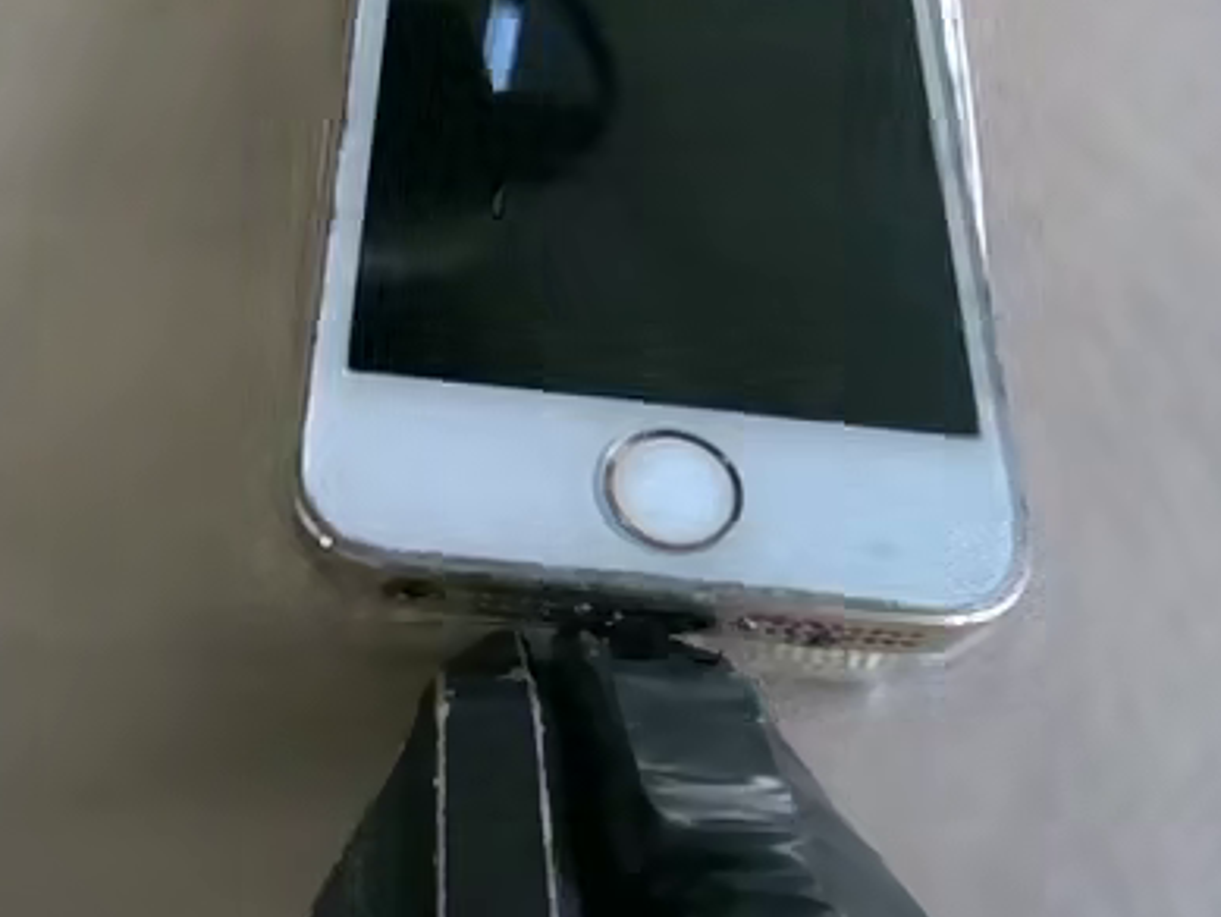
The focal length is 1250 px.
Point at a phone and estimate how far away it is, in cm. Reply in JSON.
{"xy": [654, 350], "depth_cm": 9.9}
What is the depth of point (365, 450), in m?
0.094
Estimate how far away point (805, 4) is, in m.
0.115
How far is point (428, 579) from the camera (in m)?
0.092
